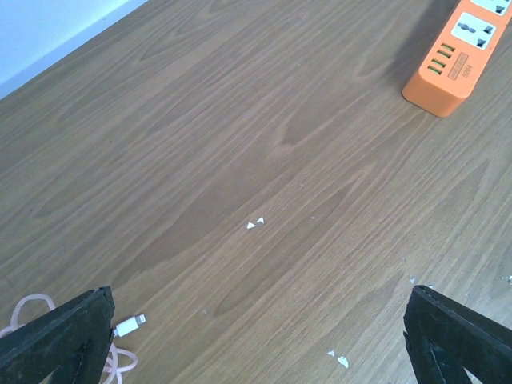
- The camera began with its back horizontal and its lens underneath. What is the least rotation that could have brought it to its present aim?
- about 19 degrees
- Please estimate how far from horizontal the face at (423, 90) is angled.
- about 87 degrees
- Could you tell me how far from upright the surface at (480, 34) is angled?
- about 88 degrees
